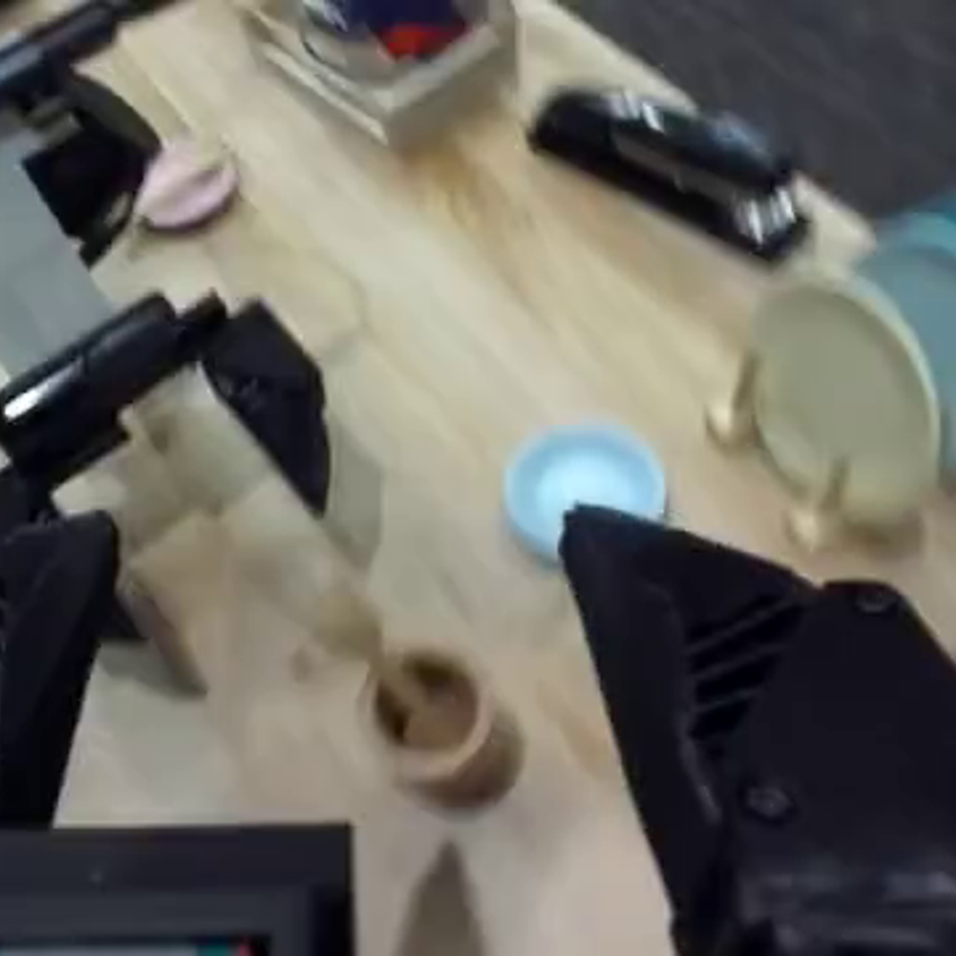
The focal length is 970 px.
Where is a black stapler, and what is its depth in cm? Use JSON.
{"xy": [686, 158], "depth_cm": 53.2}
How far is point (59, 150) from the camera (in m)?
0.397
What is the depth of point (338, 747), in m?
0.462
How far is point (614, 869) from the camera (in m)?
0.409
